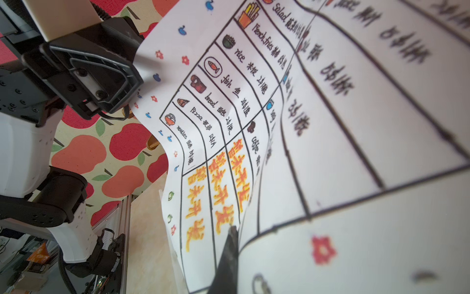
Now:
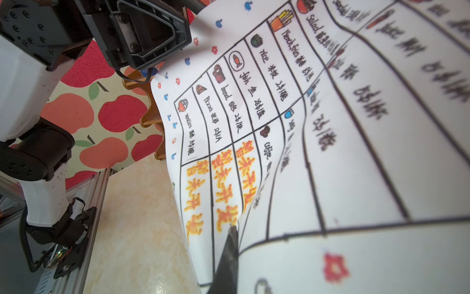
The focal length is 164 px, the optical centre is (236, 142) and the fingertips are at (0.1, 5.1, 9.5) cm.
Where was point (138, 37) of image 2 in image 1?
[100, 84]
